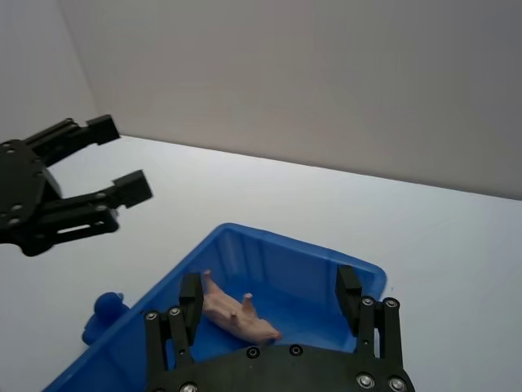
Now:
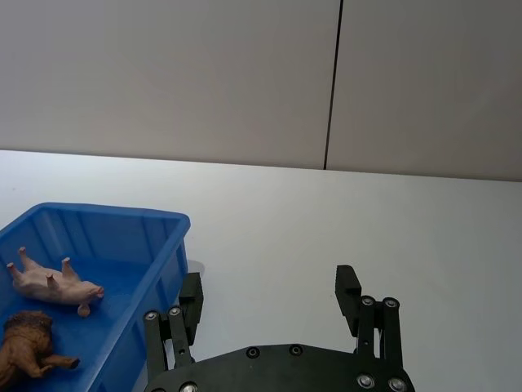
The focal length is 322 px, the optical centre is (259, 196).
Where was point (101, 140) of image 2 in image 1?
[270, 144]
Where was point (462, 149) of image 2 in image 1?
out of view
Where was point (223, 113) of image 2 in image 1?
[414, 125]
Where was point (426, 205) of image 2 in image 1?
out of view
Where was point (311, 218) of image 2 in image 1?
out of view
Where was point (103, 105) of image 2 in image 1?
[277, 110]
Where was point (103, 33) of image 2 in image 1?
[288, 36]
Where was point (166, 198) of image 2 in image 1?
[338, 221]
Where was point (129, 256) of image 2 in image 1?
[303, 293]
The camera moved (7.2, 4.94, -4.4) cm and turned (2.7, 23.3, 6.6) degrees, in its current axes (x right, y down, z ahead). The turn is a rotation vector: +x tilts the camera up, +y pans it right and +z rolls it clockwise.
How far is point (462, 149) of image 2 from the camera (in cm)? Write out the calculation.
Match in image 1: out of view, so can't triangulate
Estimated depth ≈ 50.5 cm
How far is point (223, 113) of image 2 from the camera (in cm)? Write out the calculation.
Match in image 1: (414, 125)
Lens distortion: small
With the camera's turn undone = (414, 125) rotated by (-2.7, -23.3, -6.6) degrees = (265, 138)
Parallax in x = 265 − 223 = 42 px
Pixels from centre = 265 − 259 = 6 px
Depth = (focal length × move right − pixels from centre × move ahead) / parallax = (322 × 7.2 − 6 × (-4.4)) / 42 = (2318.4 − (-26.4)) / 42 = 2344.8 / 42 = 55.8 cm
